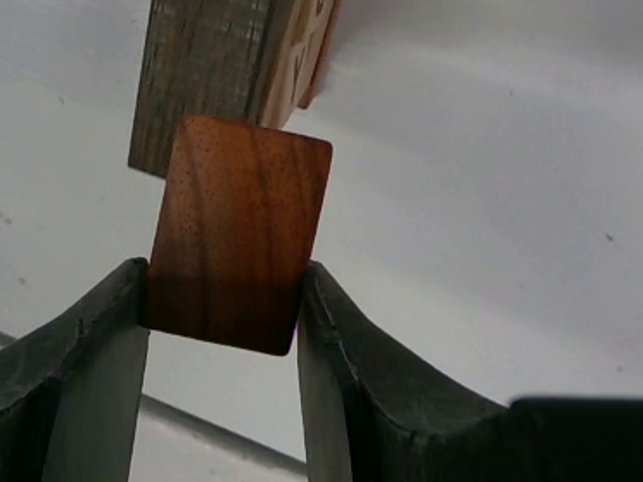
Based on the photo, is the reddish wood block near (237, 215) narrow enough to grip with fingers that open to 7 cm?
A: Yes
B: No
A: Yes
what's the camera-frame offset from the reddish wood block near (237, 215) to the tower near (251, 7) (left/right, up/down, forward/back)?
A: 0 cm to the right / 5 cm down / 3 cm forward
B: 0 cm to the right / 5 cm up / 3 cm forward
B: 0 cm to the right / 5 cm up / 3 cm forward
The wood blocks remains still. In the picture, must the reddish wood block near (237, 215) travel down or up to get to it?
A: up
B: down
A: up
